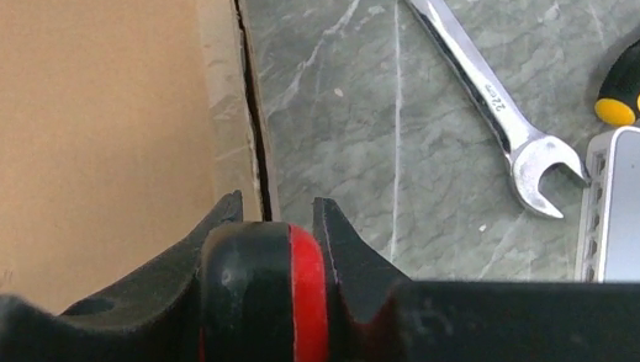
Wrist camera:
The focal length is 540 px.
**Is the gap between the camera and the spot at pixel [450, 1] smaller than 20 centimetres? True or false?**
False

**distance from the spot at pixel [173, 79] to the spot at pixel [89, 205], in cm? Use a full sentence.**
From the spot at pixel [173, 79] to the spot at pixel [89, 205] it is 6.3 centimetres.

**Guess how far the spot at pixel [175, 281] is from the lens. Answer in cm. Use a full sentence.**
In this image, the depth of the spot at pixel [175, 281] is roughly 8.7 centimetres.

